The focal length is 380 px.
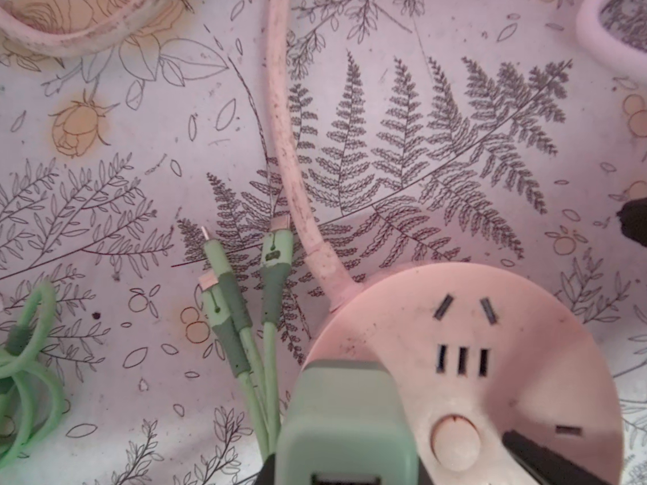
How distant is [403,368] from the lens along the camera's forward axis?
107mm

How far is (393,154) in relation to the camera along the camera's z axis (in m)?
0.141

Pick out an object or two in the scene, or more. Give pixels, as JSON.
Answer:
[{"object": "mint-green USB charger plug", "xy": [345, 428]}]

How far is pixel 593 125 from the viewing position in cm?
13.8

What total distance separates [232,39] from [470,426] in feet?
0.476

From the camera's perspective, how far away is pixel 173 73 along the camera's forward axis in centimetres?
14.5

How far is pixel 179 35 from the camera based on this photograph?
0.146 m

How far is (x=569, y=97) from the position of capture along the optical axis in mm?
138

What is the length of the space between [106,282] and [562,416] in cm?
15.5

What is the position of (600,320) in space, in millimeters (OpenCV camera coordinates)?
(103, 27, 136)

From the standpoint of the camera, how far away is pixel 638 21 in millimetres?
138

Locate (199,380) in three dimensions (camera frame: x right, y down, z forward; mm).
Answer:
(-45, 47, 142)

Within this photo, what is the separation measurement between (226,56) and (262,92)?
0.060 ft

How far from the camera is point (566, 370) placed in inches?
4.09

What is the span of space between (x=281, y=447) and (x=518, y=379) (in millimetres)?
72
